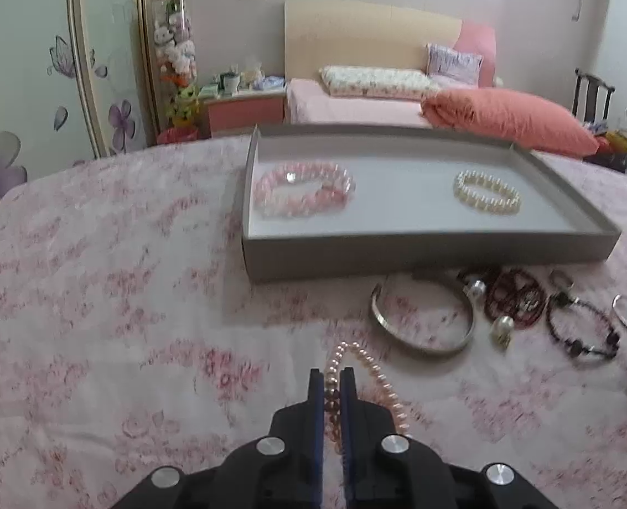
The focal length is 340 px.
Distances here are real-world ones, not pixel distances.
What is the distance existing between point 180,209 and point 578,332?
32.7 cm

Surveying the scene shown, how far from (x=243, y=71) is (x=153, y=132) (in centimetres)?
70.5

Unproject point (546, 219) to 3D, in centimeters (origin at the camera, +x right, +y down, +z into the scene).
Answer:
(23.0, -4.2, 28.1)

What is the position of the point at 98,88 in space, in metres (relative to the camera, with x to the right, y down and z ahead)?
(-0.983, -0.790, 1.194)

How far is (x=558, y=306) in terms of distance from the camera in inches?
7.68

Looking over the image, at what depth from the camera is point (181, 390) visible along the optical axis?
151mm

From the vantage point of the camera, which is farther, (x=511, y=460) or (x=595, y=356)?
(x=595, y=356)

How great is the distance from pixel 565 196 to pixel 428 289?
23.4 centimetres

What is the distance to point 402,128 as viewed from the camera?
0.36m

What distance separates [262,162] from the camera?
1.116 feet

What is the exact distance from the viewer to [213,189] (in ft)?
1.00

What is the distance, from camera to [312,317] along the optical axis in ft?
0.62

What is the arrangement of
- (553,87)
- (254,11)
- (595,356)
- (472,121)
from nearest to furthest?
(595,356), (472,121), (254,11), (553,87)

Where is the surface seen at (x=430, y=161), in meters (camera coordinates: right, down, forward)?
(0.130, -0.108, 0.360)

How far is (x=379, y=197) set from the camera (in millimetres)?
291

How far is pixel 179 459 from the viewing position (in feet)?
0.41

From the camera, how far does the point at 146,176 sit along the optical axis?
34.0 centimetres

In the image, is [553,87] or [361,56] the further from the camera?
[553,87]

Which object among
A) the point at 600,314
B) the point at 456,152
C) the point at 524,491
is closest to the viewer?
the point at 524,491

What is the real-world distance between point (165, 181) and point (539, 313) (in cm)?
35.2

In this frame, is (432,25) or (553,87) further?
(553,87)

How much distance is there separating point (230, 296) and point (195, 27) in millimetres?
2216

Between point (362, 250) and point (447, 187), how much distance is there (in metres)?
0.17
